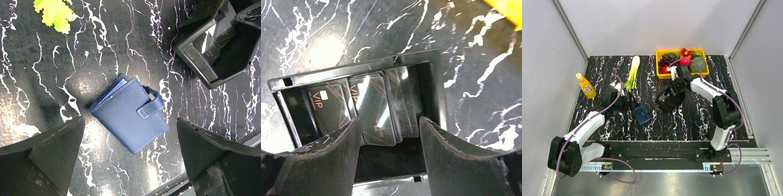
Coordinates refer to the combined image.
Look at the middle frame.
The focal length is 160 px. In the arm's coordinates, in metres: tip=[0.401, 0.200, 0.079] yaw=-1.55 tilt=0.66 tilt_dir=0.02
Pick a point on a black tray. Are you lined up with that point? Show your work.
Black tray: at (285, 82)
Spot straight below the gripper: (391, 110)
Gap right in the image ≈ -0.083 m
Gap up in the image ≈ 0.038 m
Image right, in the arm's axes = (cos(yaw), sin(yaw)) = (cos(-1.55), sin(-1.55)) = (0.021, -1.000)
Image up, in the arm's axes = (-sin(yaw), cos(yaw)) = (1.000, 0.021)
Move = gap right × image right + gap up × image up = -0.083 × (0.021, -1.000) + 0.038 × (1.000, 0.021) = (0.036, 0.084) m
New position = tip + move = (0.401, 0.200) + (0.036, 0.084) = (0.437, 0.284) m
Distance to move = √(0.036² + 0.084²) = 0.091 m
Lined up (within 0.02 m)? 0.091 ≥ 0.02, so no
